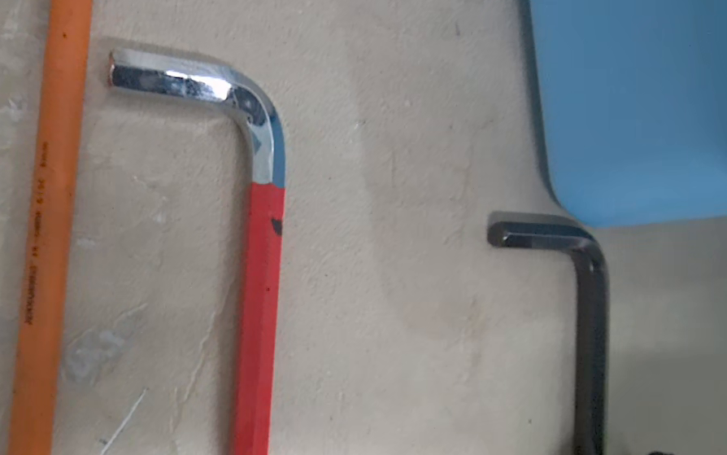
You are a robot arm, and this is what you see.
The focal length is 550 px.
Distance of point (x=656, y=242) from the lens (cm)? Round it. 23cm.
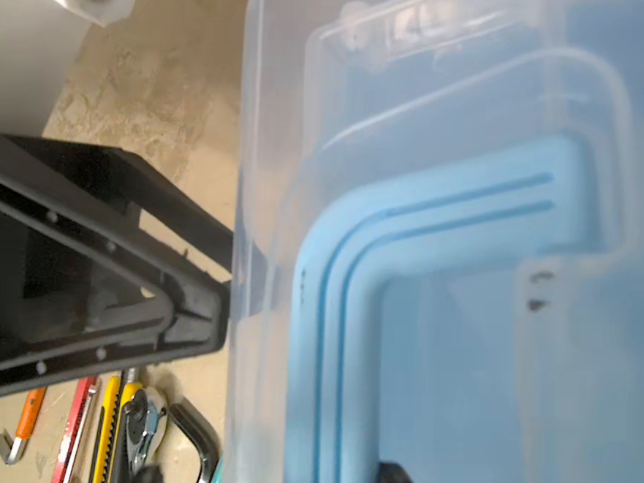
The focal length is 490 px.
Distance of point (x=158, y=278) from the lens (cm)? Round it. 12cm.
